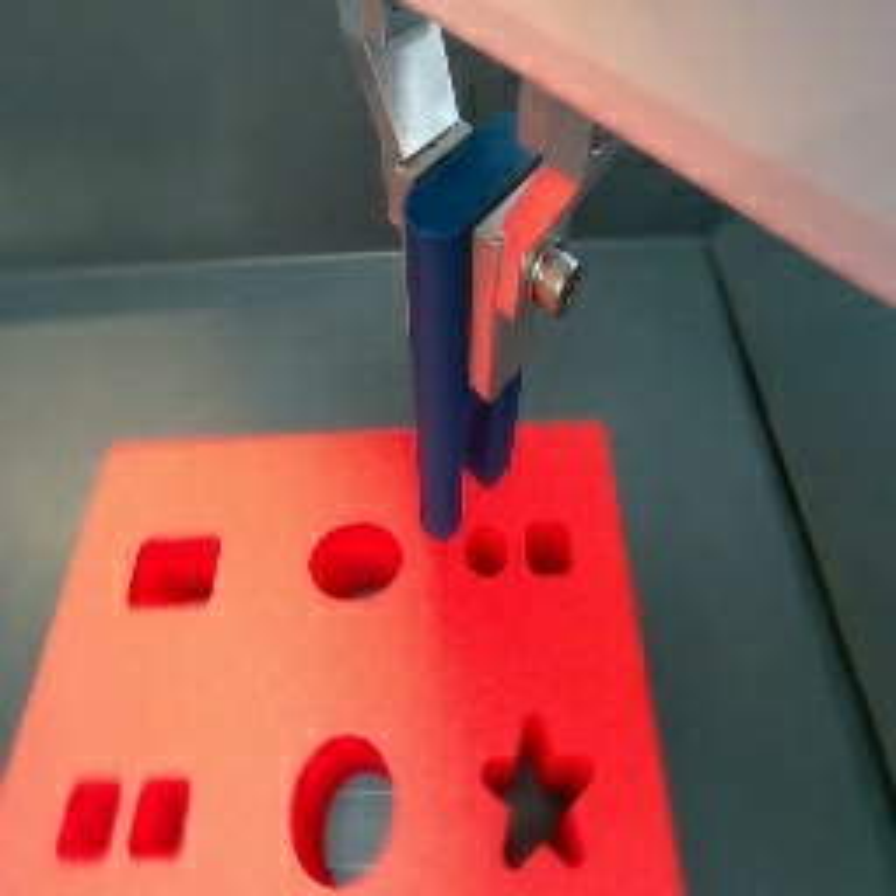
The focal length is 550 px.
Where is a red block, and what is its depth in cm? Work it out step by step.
Position in the image: (243, 631)
Edge pixels: (43, 661), (642, 661)
Apparent size = 642 − 43 = 599 px
Actual size ≈ 22.7 cm
Depth = focal length × actual size ÷ apparent size = 550 × 22.7 ÷ 599 = 20.8 cm
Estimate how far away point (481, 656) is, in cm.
20.2
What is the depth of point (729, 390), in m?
0.312
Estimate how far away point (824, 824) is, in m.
0.216
